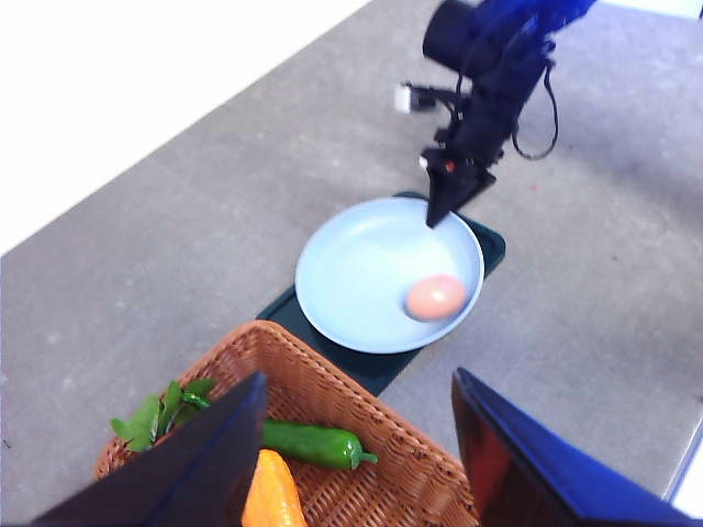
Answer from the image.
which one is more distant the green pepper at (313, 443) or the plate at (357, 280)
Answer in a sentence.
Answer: Ranking the green pepper at (313, 443) and the plate at (357, 280) by depth, the farther comes out as the plate.
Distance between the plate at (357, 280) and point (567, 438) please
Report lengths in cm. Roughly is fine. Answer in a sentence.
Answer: The plate at (357, 280) and point (567, 438) are 27cm apart.
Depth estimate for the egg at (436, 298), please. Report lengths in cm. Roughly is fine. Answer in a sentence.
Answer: In camera coordinates, the egg at (436, 298) has a depth of 51cm.
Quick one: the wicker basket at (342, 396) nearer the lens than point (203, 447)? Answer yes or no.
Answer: No
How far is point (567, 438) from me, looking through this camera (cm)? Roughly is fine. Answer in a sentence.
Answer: Seen from the camera, point (567, 438) lies at a depth of 44cm.
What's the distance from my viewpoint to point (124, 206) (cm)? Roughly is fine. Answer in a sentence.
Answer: Point (124, 206) is at a depth of 73cm.
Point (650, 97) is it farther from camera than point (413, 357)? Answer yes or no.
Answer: Yes
